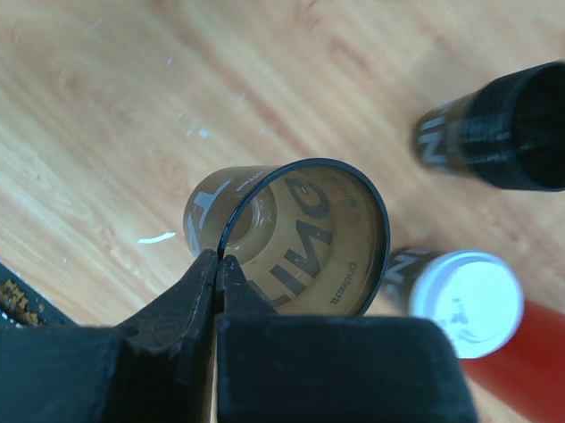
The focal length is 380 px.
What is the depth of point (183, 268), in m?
0.367
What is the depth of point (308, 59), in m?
0.361
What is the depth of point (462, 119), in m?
0.300
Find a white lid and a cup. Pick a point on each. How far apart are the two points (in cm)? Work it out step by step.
White lid: pixel (467, 294), depth ≈ 29.4 cm
Cup: pixel (545, 106), depth ≈ 29.3 cm
Gap across the image ≈ 15.8 cm
Depth gap = 29.4 - 29.3 = 0.1 cm
Straight-line distance = √(gap across the image² + depth gap²) = √(15.8² + 0.1²) = 15.8 cm
